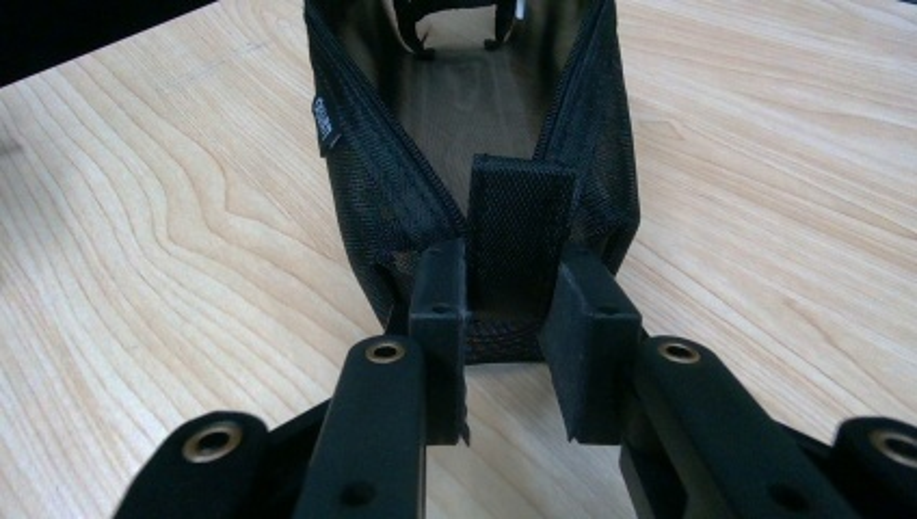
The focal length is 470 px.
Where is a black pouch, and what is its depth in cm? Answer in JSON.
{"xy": [470, 109], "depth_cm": 23.0}
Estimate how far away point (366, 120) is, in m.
0.103
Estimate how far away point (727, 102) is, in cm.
22.6
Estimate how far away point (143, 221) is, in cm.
19.9
